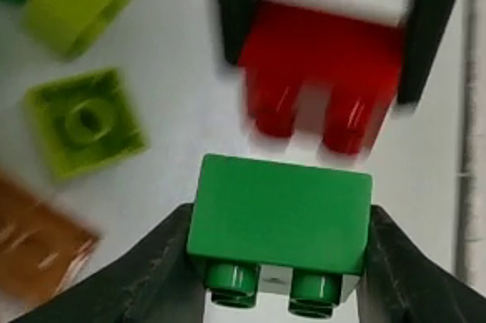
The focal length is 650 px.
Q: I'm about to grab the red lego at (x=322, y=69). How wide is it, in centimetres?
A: ~3.3 cm.
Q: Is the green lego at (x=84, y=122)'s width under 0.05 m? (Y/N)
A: Y.
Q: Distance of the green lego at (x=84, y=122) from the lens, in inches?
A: ~8.7 in.
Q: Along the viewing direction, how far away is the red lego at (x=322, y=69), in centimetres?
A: ~13.0 cm.
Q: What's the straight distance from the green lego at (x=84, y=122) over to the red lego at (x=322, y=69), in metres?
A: ~0.121 m.
